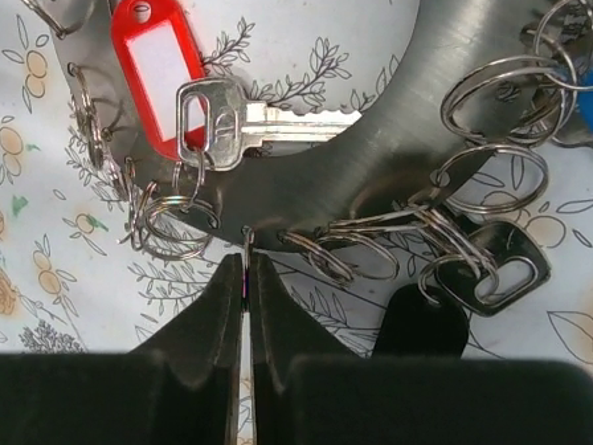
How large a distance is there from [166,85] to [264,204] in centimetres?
4.2

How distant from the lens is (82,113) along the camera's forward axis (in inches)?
6.40

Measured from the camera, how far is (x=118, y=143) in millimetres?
160

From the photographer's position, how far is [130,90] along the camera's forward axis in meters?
0.15

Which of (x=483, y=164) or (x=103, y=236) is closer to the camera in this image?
(x=483, y=164)

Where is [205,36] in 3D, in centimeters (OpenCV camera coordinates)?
(-2.5, -5.1, 13.8)

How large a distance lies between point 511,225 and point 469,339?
3.5 centimetres

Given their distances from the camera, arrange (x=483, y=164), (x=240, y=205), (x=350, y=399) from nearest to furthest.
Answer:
(x=350, y=399) → (x=483, y=164) → (x=240, y=205)

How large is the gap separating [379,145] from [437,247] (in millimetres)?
29

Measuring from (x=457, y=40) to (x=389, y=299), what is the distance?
2.73 inches

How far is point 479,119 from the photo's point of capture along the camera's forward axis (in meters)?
0.11

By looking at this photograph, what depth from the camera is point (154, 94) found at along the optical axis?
0.459 ft

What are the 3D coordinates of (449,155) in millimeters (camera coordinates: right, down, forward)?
(34, -15, 119)

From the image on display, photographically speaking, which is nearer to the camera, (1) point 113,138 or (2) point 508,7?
(2) point 508,7

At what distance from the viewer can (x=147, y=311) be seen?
0.19 metres

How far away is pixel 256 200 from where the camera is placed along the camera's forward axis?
14.5cm

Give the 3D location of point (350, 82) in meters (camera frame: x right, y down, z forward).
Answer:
(0.013, -0.034, 0.127)

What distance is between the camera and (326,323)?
0.16 m

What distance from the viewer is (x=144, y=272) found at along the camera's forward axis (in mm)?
183

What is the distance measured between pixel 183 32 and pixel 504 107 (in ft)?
0.27

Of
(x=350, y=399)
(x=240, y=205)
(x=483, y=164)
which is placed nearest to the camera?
(x=350, y=399)

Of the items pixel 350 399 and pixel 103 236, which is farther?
pixel 103 236

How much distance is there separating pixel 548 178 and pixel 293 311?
65mm
